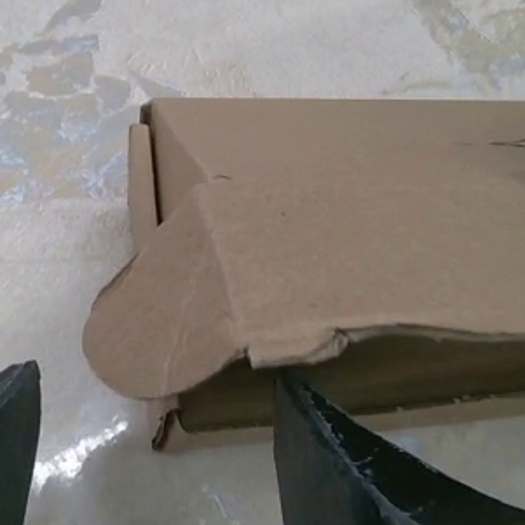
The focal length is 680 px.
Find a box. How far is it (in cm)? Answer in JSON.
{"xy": [412, 253], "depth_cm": 11.8}
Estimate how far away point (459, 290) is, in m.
0.111
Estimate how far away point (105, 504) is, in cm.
20.8
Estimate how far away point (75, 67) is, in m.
0.279
